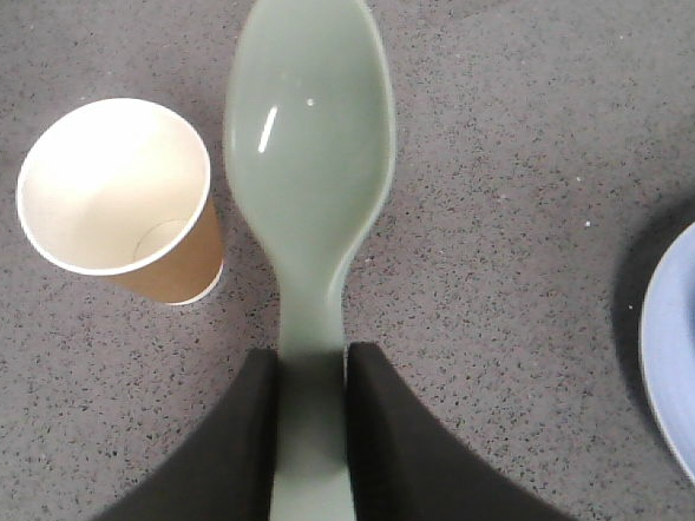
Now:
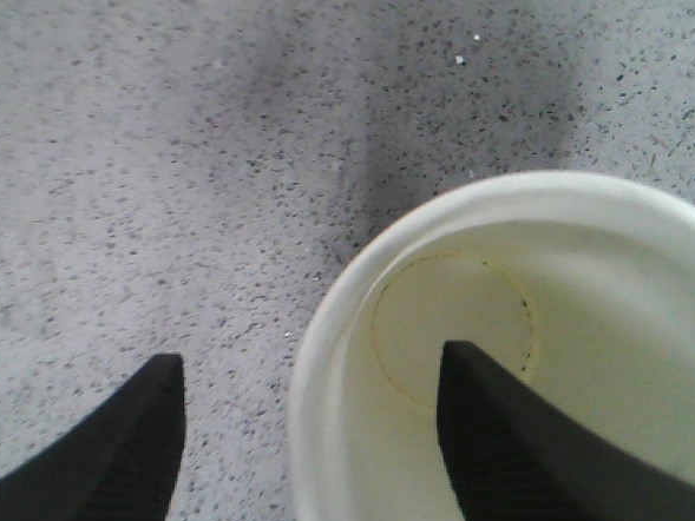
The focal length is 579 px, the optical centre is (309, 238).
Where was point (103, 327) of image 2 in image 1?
out of view
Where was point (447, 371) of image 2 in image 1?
on the gripper
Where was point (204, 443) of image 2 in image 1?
[37, 360]
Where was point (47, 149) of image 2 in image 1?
out of view
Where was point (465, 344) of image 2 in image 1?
on the gripper
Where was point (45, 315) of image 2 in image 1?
out of view
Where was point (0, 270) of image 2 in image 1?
out of view
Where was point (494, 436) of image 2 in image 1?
on the gripper
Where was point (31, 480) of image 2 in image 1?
on the gripper
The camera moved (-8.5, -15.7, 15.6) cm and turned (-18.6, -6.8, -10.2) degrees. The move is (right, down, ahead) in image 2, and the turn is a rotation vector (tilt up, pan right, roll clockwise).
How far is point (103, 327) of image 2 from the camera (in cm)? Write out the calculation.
In image 1: out of view, so can't triangulate
Depth ~ 24.0 cm
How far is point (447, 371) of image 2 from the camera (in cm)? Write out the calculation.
In image 1: it moves with the camera, so can't triangulate
Depth ~ 11.2 cm
